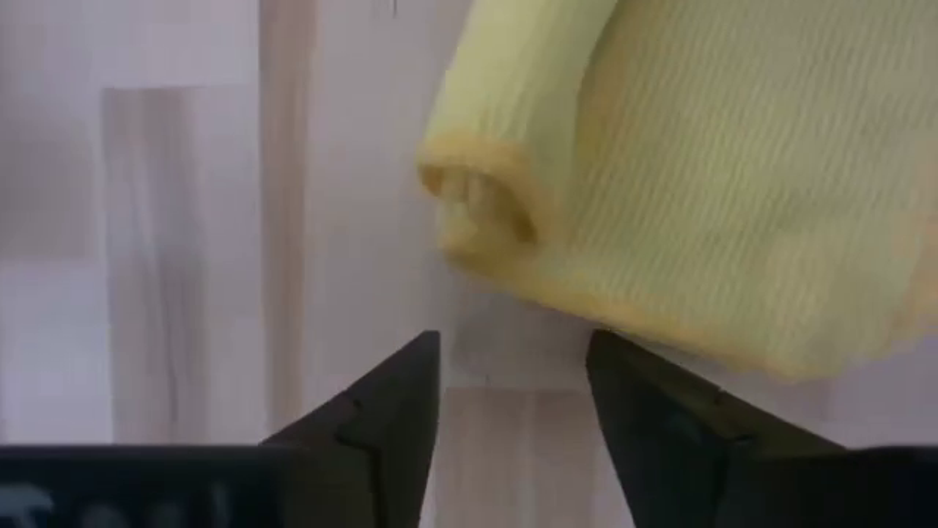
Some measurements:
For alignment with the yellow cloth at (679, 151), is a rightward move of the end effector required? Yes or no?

Yes.

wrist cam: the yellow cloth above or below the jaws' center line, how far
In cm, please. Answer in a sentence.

In the wrist view, the vertical jog that puts the tool tip in line with the yellow cloth is 4.3 cm up.

